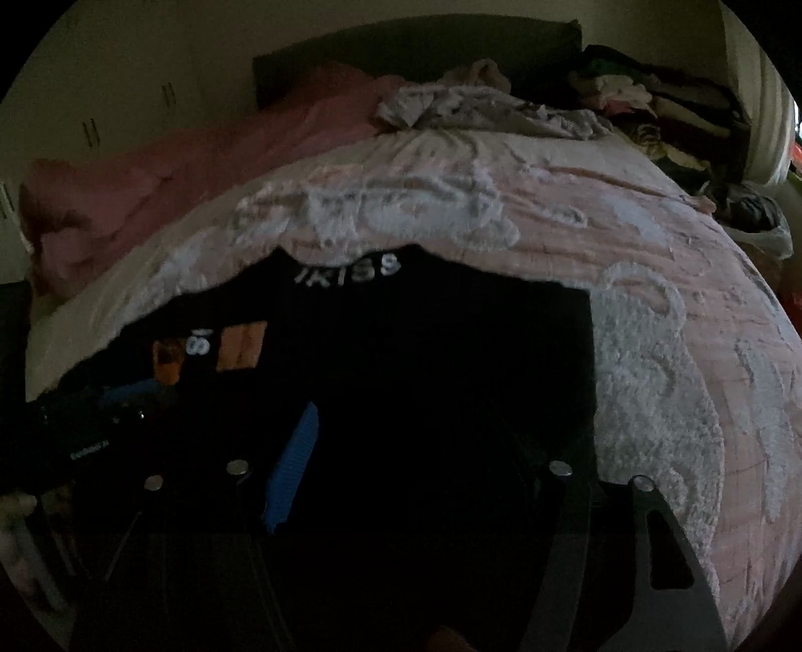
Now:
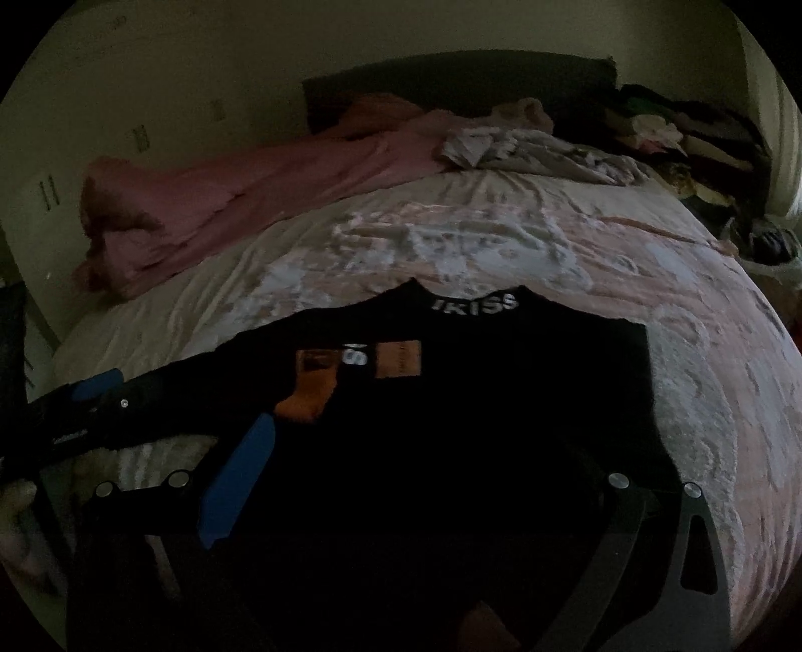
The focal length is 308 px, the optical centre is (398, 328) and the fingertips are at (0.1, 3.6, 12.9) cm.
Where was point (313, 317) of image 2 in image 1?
[185, 303]
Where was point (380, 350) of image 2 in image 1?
[224, 336]
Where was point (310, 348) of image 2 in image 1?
[165, 339]
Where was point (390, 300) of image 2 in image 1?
[252, 275]
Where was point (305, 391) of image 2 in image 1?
[159, 389]
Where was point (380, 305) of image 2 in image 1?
[242, 282]
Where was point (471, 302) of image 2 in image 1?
[341, 269]
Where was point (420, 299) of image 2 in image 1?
[286, 271]
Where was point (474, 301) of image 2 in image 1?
[344, 267]
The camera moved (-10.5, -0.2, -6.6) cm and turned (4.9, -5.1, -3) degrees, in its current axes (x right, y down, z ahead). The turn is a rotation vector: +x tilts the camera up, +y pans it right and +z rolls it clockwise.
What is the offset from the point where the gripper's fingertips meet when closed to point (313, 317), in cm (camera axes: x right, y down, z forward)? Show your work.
Match in image 1: (185, 303)
Lens distortion: too large to triangulate
Depth by eye ~ 35.4 cm
Right of the camera ~ -10.1 cm
Down from the camera ~ -1.3 cm
Offset = (right, down, depth) - fingertips = (-10.1, -1.3, 35.4) - (0.1, 3.6, 12.9) = (-10.2, -4.9, 22.5) cm
Between the fingers? no
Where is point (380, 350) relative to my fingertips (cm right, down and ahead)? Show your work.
Match in image 1: (224, 336)
Lens distortion: too large to triangulate
Depth by eye ~ 30.0 cm
Right of the camera = (x - centre x) * depth / focal length = (380 - 398) * 30.0 / 308 = -1.8 cm
Down from the camera = (y - centre y) * depth / focal length = (350 - 328) * 30.0 / 308 = 2.1 cm
Offset = (right, down, depth) - fingertips = (-1.8, 2.1, 30.0) - (0.1, 3.6, 12.9) = (-1.9, -1.5, 17.1) cm
Between the fingers? no
